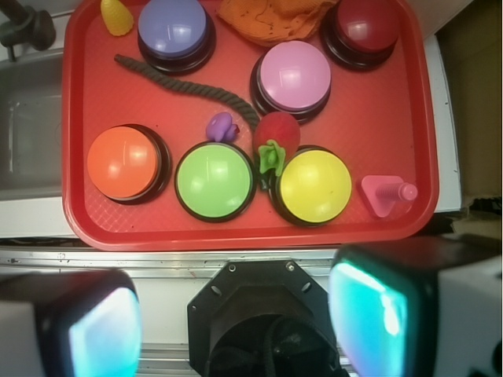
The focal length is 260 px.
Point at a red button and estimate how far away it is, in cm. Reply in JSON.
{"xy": [367, 26], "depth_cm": 25.3}
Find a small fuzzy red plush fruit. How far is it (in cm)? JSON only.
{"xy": [277, 130], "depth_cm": 23.4}
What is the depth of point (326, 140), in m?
0.28
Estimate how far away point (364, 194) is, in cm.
28.0
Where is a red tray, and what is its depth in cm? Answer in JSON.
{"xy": [236, 234], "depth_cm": 27.8}
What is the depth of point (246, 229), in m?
0.28
